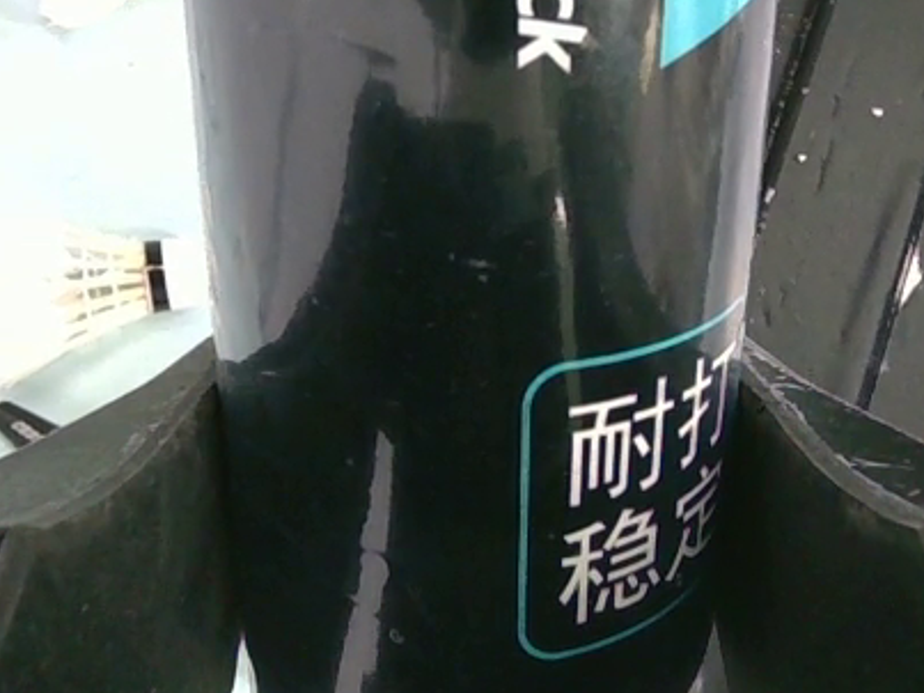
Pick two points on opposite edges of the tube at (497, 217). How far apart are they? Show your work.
Real span ~ 5.8 cm
Endpoints: (207, 217), (753, 217)
Apparent span = 753 - 207 = 546 px
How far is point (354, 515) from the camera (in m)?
0.090
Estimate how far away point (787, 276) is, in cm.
34.9
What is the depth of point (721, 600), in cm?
11.8
